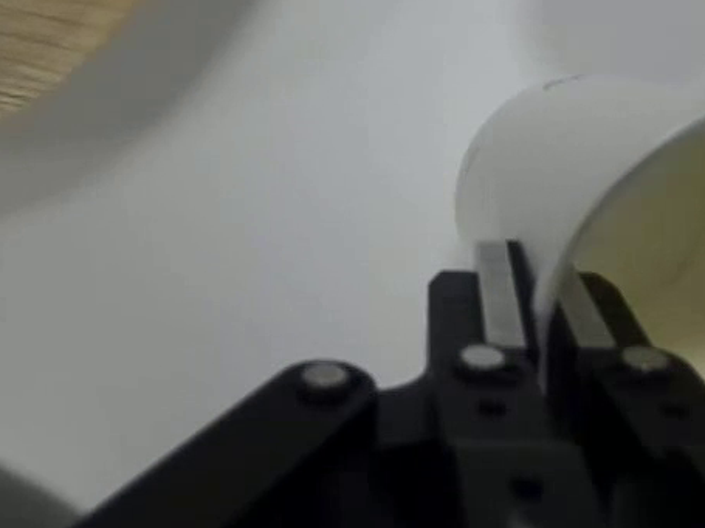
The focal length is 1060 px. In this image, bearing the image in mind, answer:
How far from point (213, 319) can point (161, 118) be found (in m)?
0.054

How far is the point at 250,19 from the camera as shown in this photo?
0.247 m

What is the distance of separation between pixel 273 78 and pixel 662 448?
16.1 centimetres

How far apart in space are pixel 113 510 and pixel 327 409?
2.8cm

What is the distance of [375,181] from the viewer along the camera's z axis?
263 millimetres

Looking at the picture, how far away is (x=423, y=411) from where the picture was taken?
12.9 centimetres

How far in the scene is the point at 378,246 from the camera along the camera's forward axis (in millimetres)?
269

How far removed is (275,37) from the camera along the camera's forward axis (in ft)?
0.817

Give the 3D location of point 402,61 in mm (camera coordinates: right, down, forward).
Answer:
(12, -49, 254)

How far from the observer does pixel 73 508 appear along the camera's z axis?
11.22 inches

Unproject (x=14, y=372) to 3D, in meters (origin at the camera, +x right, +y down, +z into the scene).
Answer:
(-0.087, 0.028, 0.270)

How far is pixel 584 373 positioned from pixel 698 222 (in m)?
0.118

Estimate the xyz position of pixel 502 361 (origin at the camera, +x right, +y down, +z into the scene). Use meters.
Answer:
(0.018, 0.011, 0.127)

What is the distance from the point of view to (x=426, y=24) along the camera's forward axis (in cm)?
25.2

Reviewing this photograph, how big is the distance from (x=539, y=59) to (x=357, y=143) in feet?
0.160

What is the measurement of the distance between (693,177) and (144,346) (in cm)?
13.9

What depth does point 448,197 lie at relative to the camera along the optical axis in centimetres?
26.6

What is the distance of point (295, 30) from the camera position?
0.249 meters
